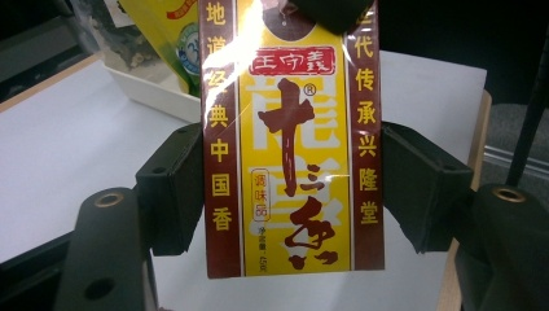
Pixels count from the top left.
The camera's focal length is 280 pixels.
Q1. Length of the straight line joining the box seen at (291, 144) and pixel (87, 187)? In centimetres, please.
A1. It comes to 25.0 cm.

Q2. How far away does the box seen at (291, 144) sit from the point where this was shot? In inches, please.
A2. Somewhere near 3.3 in.

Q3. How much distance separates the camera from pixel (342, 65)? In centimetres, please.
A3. Depth: 8.6 cm.

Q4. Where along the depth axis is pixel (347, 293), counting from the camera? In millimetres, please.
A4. Pixel (347, 293) sits about 176 mm away.

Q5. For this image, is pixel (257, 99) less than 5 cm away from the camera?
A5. no

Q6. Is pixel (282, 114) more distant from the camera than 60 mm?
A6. yes

